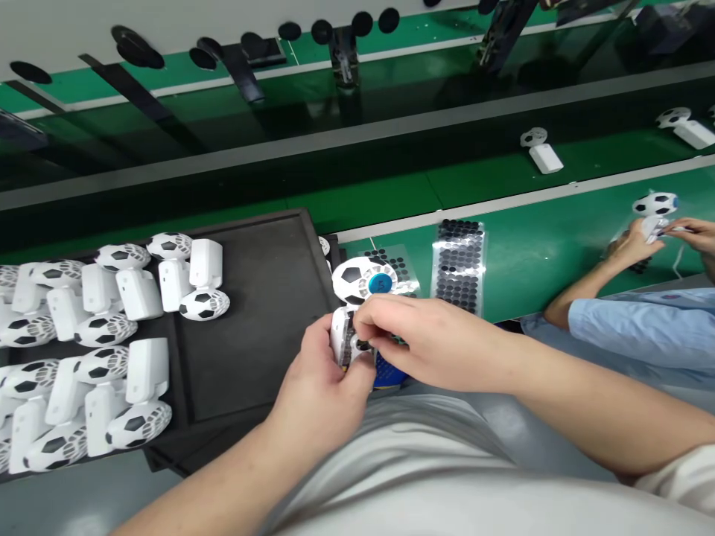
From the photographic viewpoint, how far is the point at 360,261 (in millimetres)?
218

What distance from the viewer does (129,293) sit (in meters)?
0.391

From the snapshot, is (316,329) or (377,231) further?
(377,231)

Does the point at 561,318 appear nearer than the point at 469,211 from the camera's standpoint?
Yes

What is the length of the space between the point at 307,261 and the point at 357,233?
232 millimetres

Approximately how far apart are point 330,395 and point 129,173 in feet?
3.522

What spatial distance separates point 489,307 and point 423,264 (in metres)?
0.204

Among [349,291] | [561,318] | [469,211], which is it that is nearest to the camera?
[349,291]

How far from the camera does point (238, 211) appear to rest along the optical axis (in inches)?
26.03

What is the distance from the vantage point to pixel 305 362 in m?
0.197

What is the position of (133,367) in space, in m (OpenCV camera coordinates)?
(-0.324, 0.190, 0.356)

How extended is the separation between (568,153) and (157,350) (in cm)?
113.4

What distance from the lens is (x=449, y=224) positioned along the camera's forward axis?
596 millimetres

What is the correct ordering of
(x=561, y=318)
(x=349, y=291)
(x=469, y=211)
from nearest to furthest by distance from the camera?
(x=349, y=291), (x=561, y=318), (x=469, y=211)

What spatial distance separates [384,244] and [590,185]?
633mm

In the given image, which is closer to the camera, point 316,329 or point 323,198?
point 316,329

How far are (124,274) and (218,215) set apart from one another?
1.138 feet

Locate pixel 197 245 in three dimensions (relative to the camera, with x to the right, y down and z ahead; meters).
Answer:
(-0.266, -0.051, 0.402)

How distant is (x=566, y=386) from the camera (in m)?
0.149

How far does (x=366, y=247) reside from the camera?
592 millimetres

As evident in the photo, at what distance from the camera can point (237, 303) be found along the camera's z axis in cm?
41.4

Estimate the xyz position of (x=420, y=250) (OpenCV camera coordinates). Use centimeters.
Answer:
(16.3, -5.8, 58.4)

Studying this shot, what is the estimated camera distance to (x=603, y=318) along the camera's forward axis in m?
0.403
